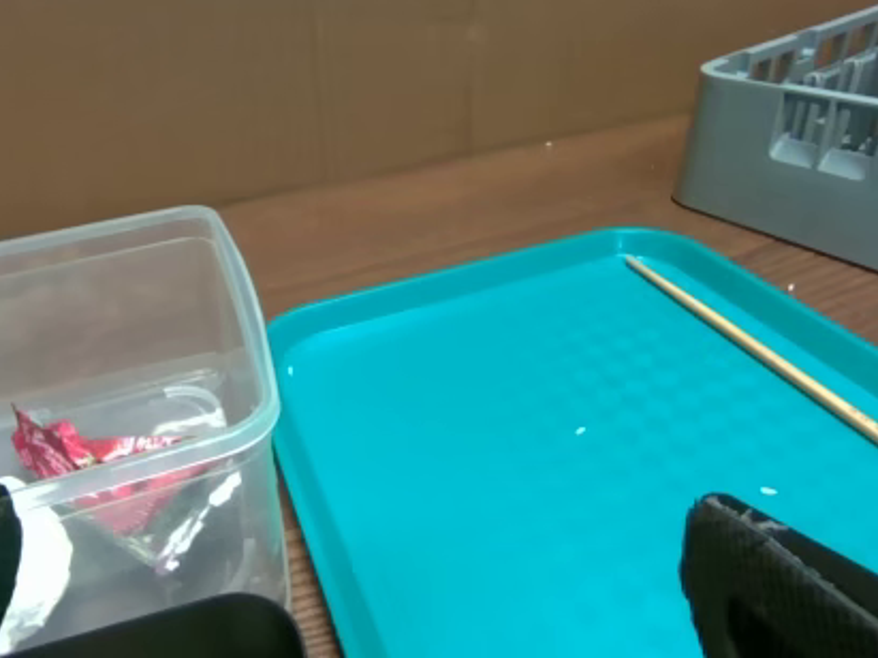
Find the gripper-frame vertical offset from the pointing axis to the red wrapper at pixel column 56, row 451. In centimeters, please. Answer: It's 15.6 cm down.
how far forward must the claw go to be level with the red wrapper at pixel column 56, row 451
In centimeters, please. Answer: Looks like 19.8 cm.
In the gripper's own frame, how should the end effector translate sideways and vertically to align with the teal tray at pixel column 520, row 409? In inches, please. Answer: It's 3.4 in right and 5.8 in down.
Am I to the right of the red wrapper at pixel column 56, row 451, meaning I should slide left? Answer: Yes.
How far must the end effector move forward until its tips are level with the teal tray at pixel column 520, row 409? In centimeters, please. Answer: About 22.1 cm, forward only.
